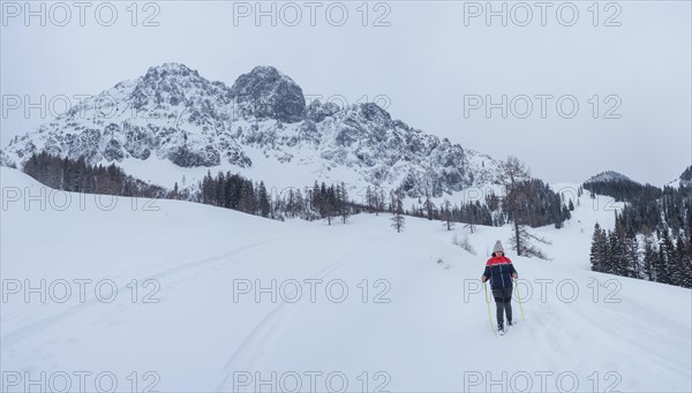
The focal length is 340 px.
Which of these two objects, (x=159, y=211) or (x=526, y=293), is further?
(x=159, y=211)

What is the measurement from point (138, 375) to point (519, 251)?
2925 centimetres

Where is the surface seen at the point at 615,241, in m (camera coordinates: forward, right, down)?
(59.25, 46.29, 7.73)

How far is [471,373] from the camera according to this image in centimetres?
715

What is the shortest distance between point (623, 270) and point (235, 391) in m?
69.6

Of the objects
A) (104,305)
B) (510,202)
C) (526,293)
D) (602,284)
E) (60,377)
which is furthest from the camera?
(510,202)

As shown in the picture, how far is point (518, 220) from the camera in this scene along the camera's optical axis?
28.3 metres

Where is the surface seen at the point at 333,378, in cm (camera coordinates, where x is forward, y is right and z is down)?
(720, -25, 381)

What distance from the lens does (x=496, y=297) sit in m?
9.22

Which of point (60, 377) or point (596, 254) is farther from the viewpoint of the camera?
point (596, 254)

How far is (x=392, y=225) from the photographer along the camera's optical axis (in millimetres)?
77812

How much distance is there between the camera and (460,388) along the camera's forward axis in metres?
6.70

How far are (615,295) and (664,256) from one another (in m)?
60.2

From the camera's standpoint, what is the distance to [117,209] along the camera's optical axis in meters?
26.0

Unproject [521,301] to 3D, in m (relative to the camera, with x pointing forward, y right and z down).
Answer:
(11.62, 5.93, 3.54)

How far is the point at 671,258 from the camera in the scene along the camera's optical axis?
172 ft

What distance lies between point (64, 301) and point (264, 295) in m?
5.54

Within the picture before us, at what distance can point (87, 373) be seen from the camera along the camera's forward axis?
20.7 ft

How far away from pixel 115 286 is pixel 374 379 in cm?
882

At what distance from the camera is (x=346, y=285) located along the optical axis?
1419 cm

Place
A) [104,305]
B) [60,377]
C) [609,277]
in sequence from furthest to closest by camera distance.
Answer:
[609,277]
[104,305]
[60,377]

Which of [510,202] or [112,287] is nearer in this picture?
[112,287]

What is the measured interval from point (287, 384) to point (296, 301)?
4670mm
